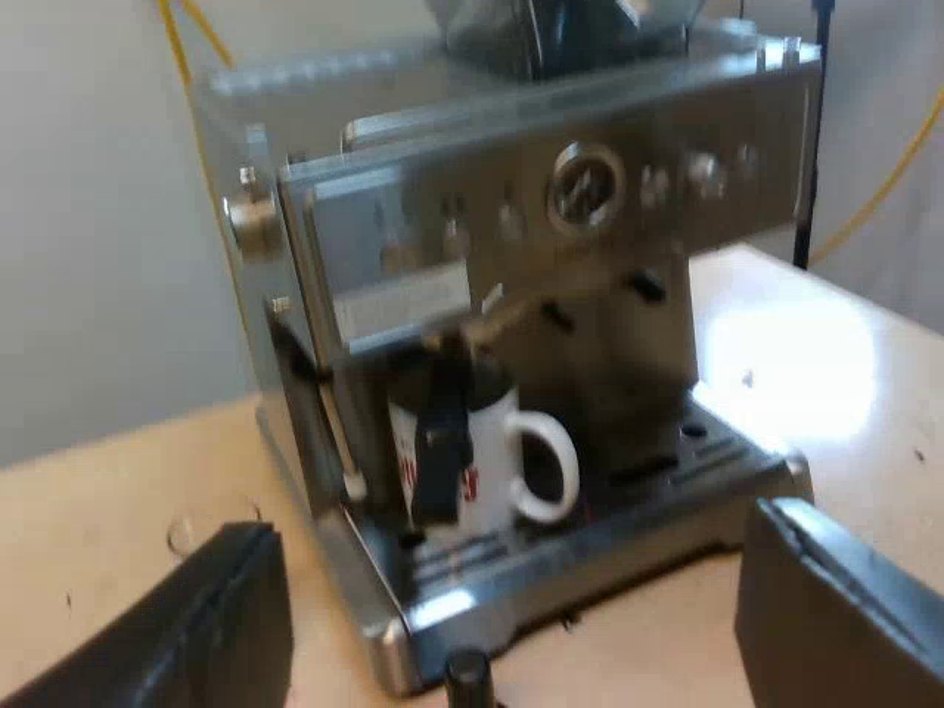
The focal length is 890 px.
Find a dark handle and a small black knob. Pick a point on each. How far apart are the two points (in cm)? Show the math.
Dark handle: at (438, 443), depth ≈ 41.9 cm
Small black knob: at (468, 676), depth ≈ 45.7 cm
Gap in the image plane ≈ 12.2 cm
Depth gap = 45.7 - 41.9 = 3.8 cm
Distance = √(gap in the image plane² + depth gap²) = √(12.2² + 3.8²) = 12.8 cm
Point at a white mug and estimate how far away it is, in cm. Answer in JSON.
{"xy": [487, 457], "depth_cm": 53.4}
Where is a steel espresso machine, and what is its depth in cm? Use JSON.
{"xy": [531, 236], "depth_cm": 45.1}
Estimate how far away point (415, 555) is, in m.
0.556
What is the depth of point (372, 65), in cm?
57.7
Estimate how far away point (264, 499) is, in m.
0.708
